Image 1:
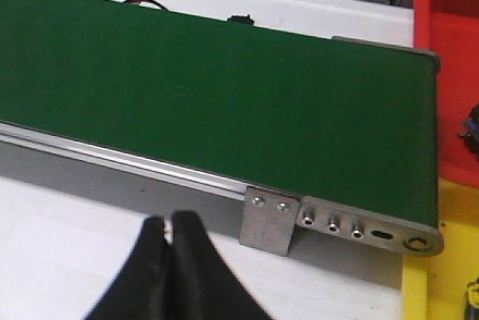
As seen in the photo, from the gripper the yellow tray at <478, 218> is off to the right.
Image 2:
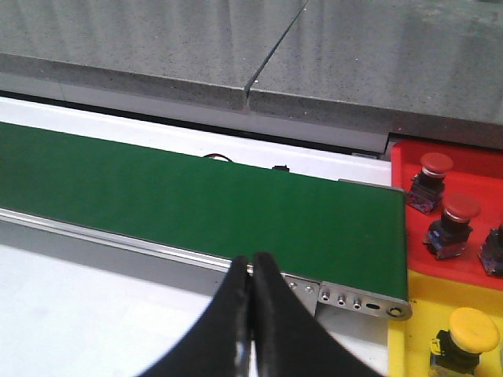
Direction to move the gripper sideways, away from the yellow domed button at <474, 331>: left.
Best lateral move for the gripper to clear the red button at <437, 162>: left.
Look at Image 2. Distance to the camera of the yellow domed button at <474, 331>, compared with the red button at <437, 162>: closer.
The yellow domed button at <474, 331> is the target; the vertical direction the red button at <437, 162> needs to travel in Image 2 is down.
